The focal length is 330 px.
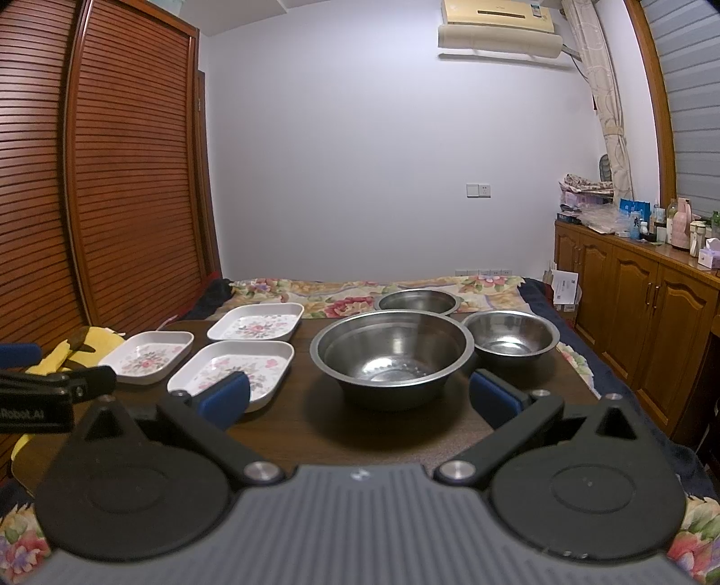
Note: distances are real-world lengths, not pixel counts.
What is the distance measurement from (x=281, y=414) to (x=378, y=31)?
2.462 m

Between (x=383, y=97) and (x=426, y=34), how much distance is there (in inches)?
23.68

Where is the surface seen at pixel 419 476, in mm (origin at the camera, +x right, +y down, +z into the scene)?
(11, 34, 55)

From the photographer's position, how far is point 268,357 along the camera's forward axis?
44.5 cm

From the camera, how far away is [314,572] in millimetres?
34

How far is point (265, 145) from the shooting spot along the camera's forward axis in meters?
2.137

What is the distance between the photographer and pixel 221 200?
7.550 ft

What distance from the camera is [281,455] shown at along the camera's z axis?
26.9cm

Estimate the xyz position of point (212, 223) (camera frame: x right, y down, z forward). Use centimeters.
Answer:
(-112.1, -53.5, 228.1)

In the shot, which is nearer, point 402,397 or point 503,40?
point 402,397

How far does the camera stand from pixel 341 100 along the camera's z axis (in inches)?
78.16

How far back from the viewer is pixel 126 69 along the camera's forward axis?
0.757 meters

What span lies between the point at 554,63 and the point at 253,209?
251.0 centimetres

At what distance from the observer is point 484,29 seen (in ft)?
5.112

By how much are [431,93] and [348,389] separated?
2.201 meters

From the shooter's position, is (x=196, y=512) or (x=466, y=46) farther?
(x=466, y=46)

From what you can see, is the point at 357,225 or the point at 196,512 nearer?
the point at 196,512
